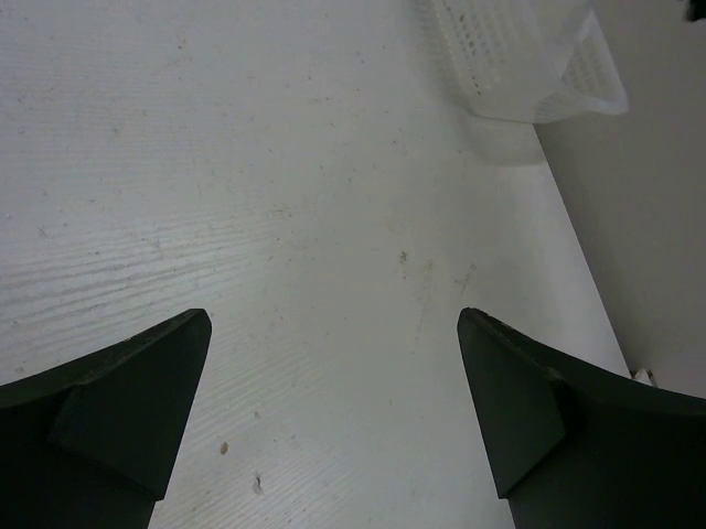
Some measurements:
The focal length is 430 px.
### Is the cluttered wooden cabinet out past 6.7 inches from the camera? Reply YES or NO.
I can't spot any cluttered wooden cabinet.

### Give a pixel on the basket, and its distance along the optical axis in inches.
519,77, 16.8 inches

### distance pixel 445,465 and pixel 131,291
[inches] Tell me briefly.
The vector from pixel 445,465 to pixel 131,291 has a length of 9.9 inches.

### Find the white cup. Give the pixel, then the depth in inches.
I can't answer that: there isn't a white cup in the photo.

